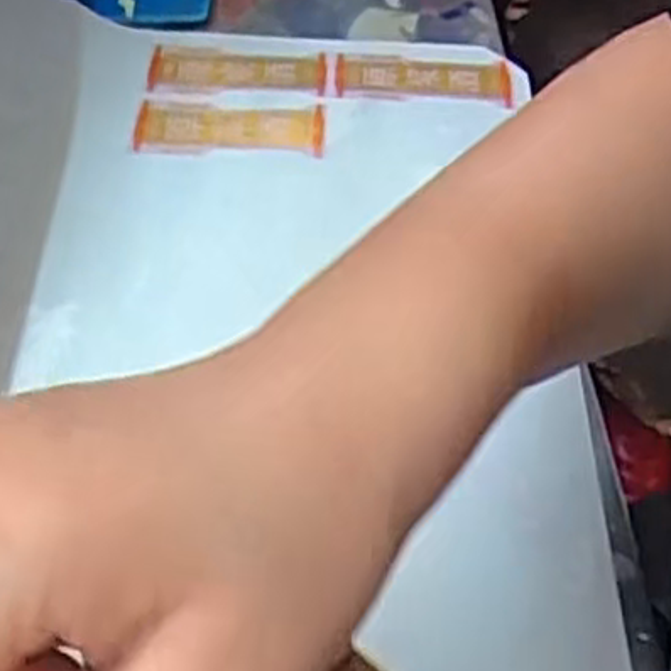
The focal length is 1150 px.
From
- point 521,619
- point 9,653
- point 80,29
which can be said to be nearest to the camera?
point 9,653

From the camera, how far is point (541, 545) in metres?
0.426

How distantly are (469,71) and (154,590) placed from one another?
0.445 metres

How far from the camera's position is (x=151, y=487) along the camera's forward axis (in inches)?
8.02

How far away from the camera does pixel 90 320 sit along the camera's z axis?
1.627 feet

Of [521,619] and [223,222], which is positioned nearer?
[521,619]

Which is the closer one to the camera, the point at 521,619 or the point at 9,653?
the point at 9,653

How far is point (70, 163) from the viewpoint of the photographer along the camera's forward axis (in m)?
0.525

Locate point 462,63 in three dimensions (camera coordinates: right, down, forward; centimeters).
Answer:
(6.7, -14.4, 59.6)

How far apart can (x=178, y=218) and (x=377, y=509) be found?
12.59 inches

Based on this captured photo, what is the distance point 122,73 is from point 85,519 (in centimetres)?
41.1

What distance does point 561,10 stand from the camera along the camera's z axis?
1.300m

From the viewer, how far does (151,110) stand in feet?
1.831

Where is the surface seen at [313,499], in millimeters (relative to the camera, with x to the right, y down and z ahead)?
(-4, 29, 215)

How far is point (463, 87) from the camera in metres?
0.585

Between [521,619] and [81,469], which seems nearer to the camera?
[81,469]

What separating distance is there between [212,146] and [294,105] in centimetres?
5.0

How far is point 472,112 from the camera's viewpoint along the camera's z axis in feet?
1.877

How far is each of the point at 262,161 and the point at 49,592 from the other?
1.214ft

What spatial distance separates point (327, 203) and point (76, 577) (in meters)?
0.351

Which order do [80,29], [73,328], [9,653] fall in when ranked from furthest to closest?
[80,29], [73,328], [9,653]

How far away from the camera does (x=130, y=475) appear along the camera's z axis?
0.204m

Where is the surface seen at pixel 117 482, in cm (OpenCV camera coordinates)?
(-3.7, 2.5, 20.2)
